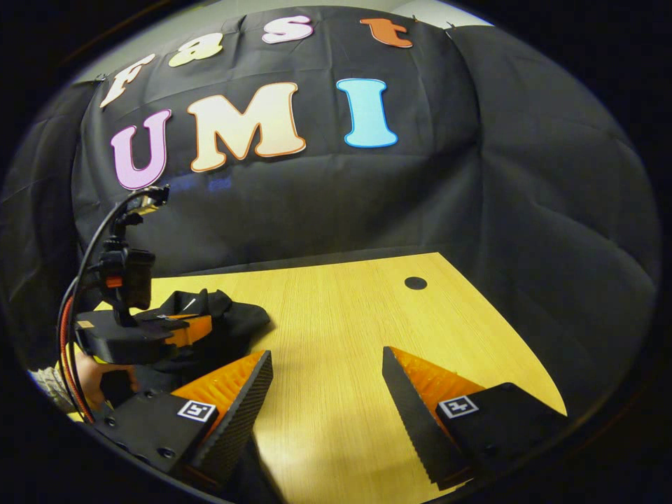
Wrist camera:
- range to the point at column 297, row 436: 18.5 cm.
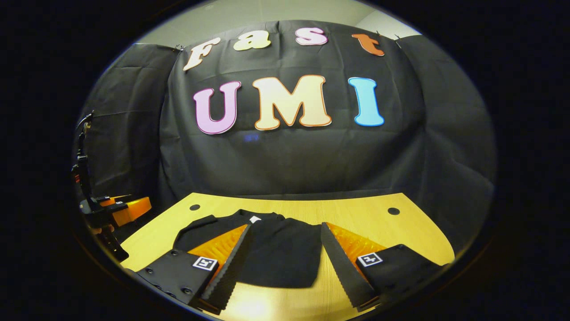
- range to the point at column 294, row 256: 29.2 cm.
